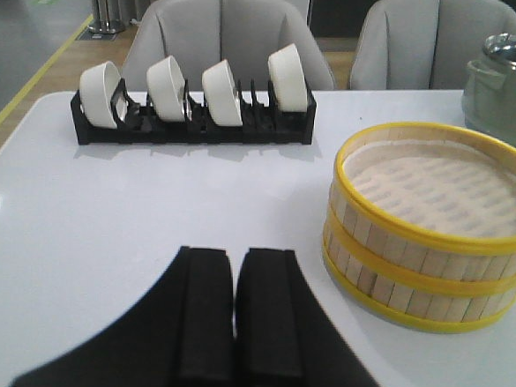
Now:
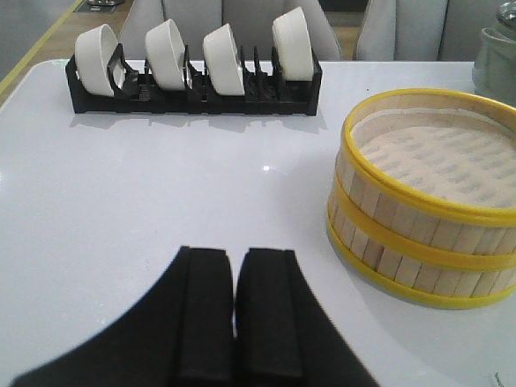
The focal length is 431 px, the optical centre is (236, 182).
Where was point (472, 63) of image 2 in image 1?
[461, 92]
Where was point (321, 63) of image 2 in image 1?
[315, 93]
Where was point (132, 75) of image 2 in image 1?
[134, 107]
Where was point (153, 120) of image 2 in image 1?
[155, 150]
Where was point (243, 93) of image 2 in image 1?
[240, 123]
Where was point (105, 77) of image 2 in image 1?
[108, 111]
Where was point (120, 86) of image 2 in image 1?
[122, 119]
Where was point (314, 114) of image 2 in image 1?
[309, 142]
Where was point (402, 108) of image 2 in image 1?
[392, 140]
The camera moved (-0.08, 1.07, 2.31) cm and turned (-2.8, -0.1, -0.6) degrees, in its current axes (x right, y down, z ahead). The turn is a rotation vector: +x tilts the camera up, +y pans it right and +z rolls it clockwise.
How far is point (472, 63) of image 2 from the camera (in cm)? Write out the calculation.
Match in image 1: (461, 92)
Lens distortion: small
Corrected for the turn = (461, 92) rotated by (2.8, 0.1, 0.6) degrees = (466, 72)
Parallax in y = 72 − 63 = 9 px, too small to triangulate
Estimated depth ≈ 92.0 cm
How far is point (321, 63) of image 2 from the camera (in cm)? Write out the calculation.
Match in image 1: (315, 93)
Lens distortion: small
Corrected for the turn = (315, 93) rotated by (2.8, 0.1, 0.6) degrees = (318, 72)
Parallax in y = 72 − 63 = 9 px, too small to triangulate
Estimated depth ≈ 90.5 cm
